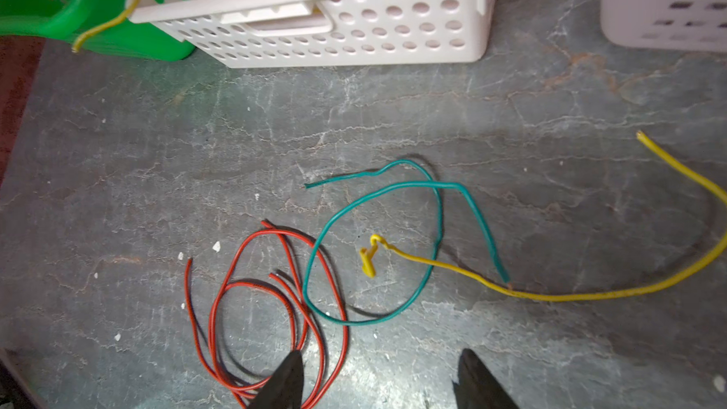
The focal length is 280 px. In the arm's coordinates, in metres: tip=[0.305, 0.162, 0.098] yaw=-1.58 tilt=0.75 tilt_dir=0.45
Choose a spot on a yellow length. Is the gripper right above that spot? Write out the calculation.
Yellow length: at (700, 180)
Where the gripper would land: (431, 326)
Gap right in the picture ≈ 0.133 m
Gap up in the picture ≈ 0.071 m
Picture right, in the arm's axes = (cos(yaw), sin(yaw)) = (cos(-1.58), sin(-1.58)) = (-0.009, -1.000)
Picture up, in the arm's axes = (-sin(yaw), cos(yaw)) = (1.000, -0.009)
Move = gap right × picture right + gap up × picture up = 0.133 × (-0.009, -1.000) + 0.071 × (1.000, -0.009) = (0.070, -0.134) m
New position = tip + move = (0.305, 0.162) + (0.070, -0.134) = (0.375, 0.028) m
Length of the move = √(0.070² + (-0.134)²) = 0.151 m
Lined up (within 0.02 m)? 0.151 ≥ 0.02, so no
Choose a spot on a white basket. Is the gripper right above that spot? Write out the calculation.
White basket: at (327, 17)
Where the gripper would land: (431, 326)
Gap right in the picture ≈ -0.040 m
Gap up in the picture ≈ 0.164 m
Picture right, in the arm's axes = (cos(yaw), sin(yaw)) = (cos(-1.58), sin(-1.58)) = (-0.009, -1.000)
Picture up, in the arm's axes = (-sin(yaw), cos(yaw)) = (1.000, -0.009)
Move = gap right × picture right + gap up × picture up = -0.040 × (-0.009, -1.000) + 0.164 × (1.000, -0.009) = (0.164, 0.039) m
New position = tip + move = (0.305, 0.162) + (0.164, 0.039) = (0.469, 0.201) m
Length of the move = √(0.164² + 0.039²) = 0.169 m
Lined up (within 0.02 m)? 0.169 ≥ 0.02, so no
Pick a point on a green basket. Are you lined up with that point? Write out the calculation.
Green basket: at (80, 6)
Where the gripper would land: (431, 326)
Gap right in the picture ≈ -0.227 m
Gap up in the picture ≈ 0.207 m
Picture right, in the arm's axes = (cos(yaw), sin(yaw)) = (cos(-1.58), sin(-1.58)) = (-0.009, -1.000)
Picture up, in the arm's axes = (-sin(yaw), cos(yaw)) = (1.000, -0.009)
Move = gap right × picture right + gap up × picture up = -0.227 × (-0.009, -1.000) + 0.207 × (1.000, -0.009) = (0.209, 0.225) m
New position = tip + move = (0.305, 0.162) + (0.209, 0.225) = (0.514, 0.387) m
Length of the move = √(0.209² + 0.225²) = 0.307 m
Lined up (within 0.02 m)? 0.307 ≥ 0.02, so no
